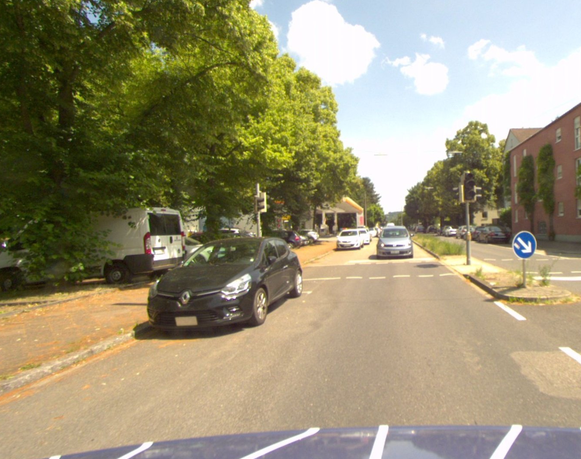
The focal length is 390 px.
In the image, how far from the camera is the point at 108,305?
1009 centimetres

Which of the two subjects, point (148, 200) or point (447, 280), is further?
point (148, 200)

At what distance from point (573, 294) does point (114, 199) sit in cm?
1172

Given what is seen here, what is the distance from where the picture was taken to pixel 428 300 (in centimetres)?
835

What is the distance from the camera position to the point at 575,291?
812 cm

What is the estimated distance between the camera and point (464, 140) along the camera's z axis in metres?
53.2

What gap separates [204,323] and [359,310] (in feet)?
10.2

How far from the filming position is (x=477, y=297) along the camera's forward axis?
822 cm

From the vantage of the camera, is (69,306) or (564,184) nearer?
(69,306)

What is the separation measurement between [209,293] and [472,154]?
52.7m

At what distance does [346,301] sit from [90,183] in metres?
6.37

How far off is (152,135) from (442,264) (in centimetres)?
1156

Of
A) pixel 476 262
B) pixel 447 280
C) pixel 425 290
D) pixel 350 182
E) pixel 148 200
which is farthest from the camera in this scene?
pixel 350 182

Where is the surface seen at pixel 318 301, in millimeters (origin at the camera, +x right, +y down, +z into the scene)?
(770, 1673, 9269)

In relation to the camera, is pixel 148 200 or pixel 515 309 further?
pixel 148 200

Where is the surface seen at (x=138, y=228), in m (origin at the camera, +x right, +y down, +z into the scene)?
(-3.95, -0.02, 12.25)

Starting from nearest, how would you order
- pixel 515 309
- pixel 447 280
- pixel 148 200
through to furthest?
pixel 515 309, pixel 447 280, pixel 148 200

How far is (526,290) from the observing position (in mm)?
7658

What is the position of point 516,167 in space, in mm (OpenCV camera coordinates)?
(22574, -6153, 35034)

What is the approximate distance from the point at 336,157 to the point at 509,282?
24185mm

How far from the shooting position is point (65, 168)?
35.6 feet

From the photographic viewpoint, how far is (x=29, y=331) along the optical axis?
792 cm

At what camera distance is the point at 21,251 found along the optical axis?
10.7m
